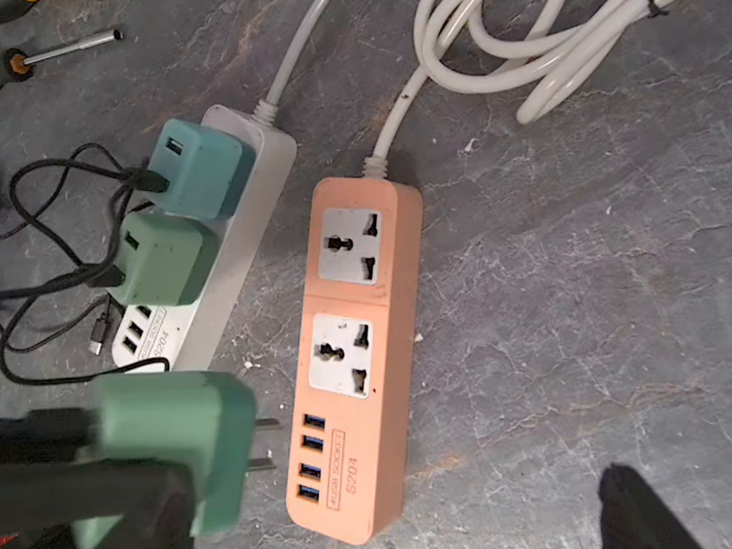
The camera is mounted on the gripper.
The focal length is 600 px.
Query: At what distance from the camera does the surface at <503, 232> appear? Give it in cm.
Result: 29.1 cm
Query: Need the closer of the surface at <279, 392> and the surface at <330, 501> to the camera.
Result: the surface at <330, 501>
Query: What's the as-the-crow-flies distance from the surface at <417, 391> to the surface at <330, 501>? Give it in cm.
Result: 6.3 cm
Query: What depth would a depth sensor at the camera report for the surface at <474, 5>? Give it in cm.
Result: 28.3 cm
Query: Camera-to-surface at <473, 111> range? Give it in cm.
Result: 29.8 cm
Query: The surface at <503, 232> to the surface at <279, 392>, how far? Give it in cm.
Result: 15.4 cm
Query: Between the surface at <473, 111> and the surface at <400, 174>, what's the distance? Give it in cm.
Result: 5.0 cm
